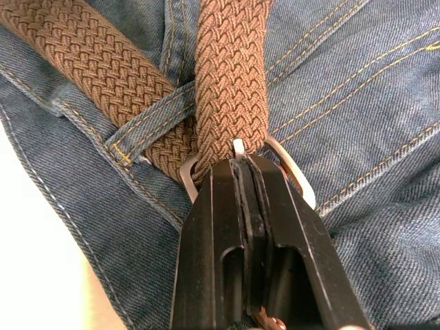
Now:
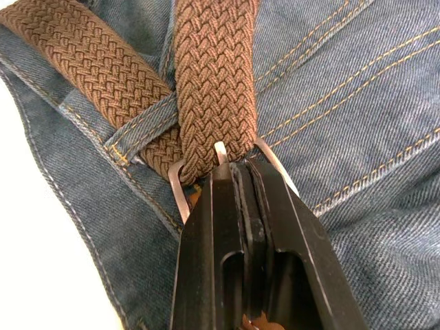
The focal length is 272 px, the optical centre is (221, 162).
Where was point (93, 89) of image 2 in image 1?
[92, 85]
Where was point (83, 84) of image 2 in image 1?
[81, 79]
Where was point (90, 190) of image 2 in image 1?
[85, 192]
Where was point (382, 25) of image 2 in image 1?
[373, 31]
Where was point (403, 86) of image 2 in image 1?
[397, 89]
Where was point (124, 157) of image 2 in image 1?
[127, 157]
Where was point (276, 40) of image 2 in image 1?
[273, 41]
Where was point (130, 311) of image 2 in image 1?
[139, 320]
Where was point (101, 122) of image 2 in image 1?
[101, 119]
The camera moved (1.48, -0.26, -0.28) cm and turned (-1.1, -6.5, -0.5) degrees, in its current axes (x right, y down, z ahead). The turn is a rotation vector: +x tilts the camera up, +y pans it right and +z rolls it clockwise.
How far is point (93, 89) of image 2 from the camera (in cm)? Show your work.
In image 1: (92, 85)
Lens distortion: small
Without the rotation = (92, 85) rotated by (1.1, 6.5, 0.5) degrees = (128, 82)
Shift in x = 128 - 93 = 35 px
Pixels from centre = 128 - 221 = -93 px
Depth = (focal length * move right - pixels from centre * move ahead) / shift = (272 * 1.48 - (-93) * (-0.28)) / 35 = (402.56 - 26.04) / 35 = 376.52 / 35 = 10.8 cm
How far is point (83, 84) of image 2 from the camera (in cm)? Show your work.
In image 1: (81, 79)
Lens distortion: small
Without the rotation = (81, 79) rotated by (1.1, 6.5, 0.5) degrees = (118, 76)
Shift in x = 118 - 83 = 35 px
Pixels from centre = 118 - 221 = -103 px
Depth = (focal length * move right - pixels from centre * move ahead) / shift = (272 * 1.48 - (-103) * (-0.28)) / 35 = (402.56 - 28.84) / 35 = 373.72 / 35 = 10.7 cm
